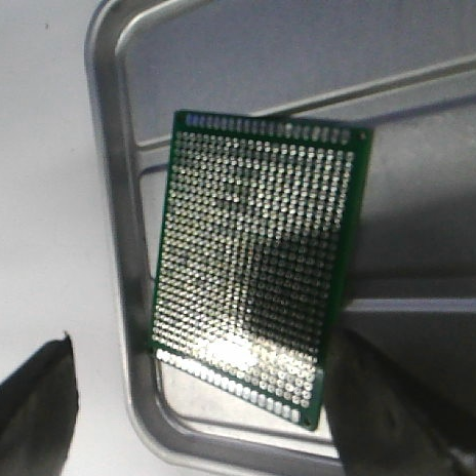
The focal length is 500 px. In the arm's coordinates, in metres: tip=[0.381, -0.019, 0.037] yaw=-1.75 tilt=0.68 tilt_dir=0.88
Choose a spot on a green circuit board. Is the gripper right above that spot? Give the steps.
Green circuit board: at (265, 192)
Spot straight below the gripper: (263, 344)
Offset right in the image ≈ 0.002 m
Offset up in the image ≈ 0.042 m
Image right, in the arm's axes = (cos(yaw), sin(yaw)) = (cos(-1.75), sin(-1.75)) = (-0.178, -0.984)
Image up, in the arm's axes = (-sin(yaw), cos(yaw)) = (0.984, -0.178)
Move = offset right × image right + offset up × image up = 0.002 × (-0.178, -0.984) + 0.042 × (0.984, -0.178) = (0.041, -0.009) m
Target = tip + move = (0.381, -0.019) + (0.041, -0.009) = (0.422, -0.028) m
Distance to move = √(0.041² + (-0.009)²) = 0.042 m
Lined up (within 0.02 m)? 0.042 ≥ 0.02, so no
